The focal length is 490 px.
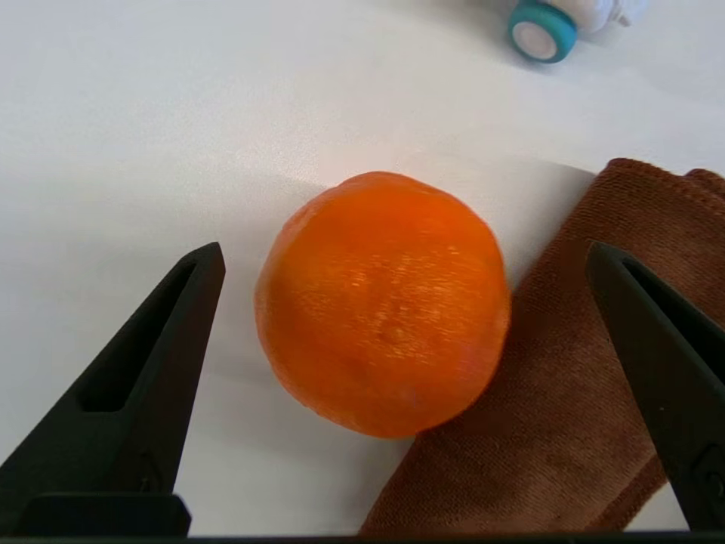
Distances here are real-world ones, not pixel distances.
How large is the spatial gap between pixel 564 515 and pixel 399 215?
0.392ft

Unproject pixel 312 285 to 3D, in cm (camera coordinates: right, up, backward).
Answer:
(-1.2, -0.3, -11.5)

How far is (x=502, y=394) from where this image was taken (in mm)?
158

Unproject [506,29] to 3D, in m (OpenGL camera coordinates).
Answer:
(0.054, 0.091, -0.182)

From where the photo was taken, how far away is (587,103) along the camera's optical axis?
0.186 metres

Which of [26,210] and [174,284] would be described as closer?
[174,284]

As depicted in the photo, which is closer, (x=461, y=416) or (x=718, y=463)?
(x=718, y=463)

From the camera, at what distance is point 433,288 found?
11.4 cm

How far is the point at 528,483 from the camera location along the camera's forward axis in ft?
0.511

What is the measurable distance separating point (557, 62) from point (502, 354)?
0.106 meters

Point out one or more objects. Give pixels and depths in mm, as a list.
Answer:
- folded brown cloth [586,363]: 156 mm
- round dimpled orange [382,302]: 113 mm

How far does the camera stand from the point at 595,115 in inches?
7.35

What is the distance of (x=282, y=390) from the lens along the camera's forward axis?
0.183 m

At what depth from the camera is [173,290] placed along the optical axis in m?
0.102

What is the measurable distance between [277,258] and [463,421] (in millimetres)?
85

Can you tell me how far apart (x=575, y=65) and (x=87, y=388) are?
0.628 ft

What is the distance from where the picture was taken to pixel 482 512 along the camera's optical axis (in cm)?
15.6
